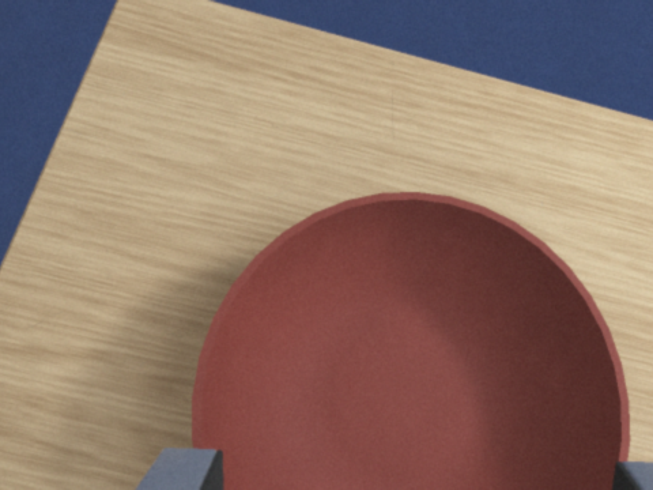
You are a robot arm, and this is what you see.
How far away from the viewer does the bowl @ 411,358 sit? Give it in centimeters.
Looks like 22.3cm.
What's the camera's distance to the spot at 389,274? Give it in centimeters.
22.5cm from the camera.
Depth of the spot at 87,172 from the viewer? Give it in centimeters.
That's 24.4cm.
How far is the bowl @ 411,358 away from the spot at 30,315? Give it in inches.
About 5.9in.
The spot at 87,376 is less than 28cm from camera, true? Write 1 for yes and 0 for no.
1
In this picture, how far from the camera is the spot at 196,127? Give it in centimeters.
Roughly 25.1cm from the viewpoint.
